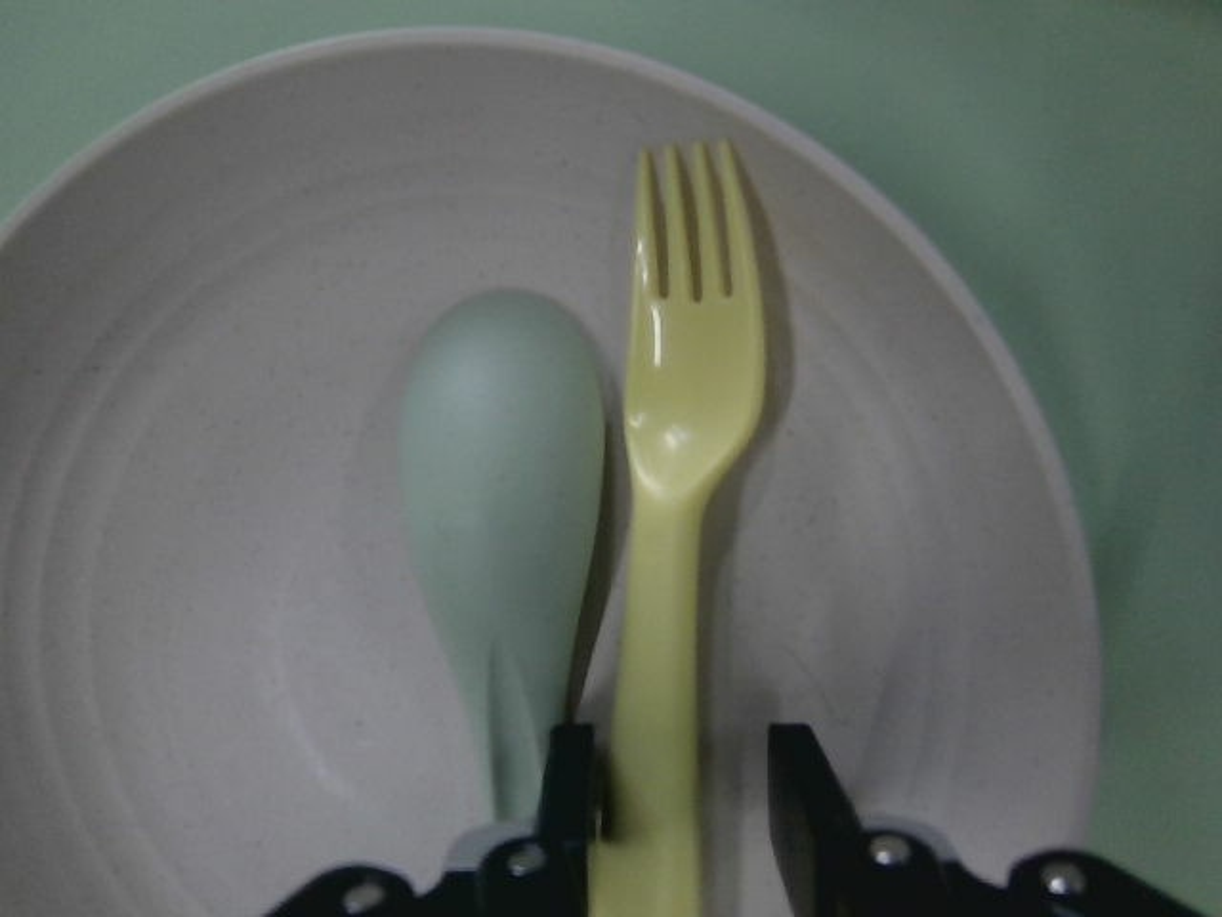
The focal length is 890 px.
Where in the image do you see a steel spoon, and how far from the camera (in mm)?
Steel spoon not found
Give the pixel coordinates of a pale grey-green spoon.
<501, 480>
Locate a yellow fork and estimate the distance from the camera (mm).
<678, 383>, 148 millimetres
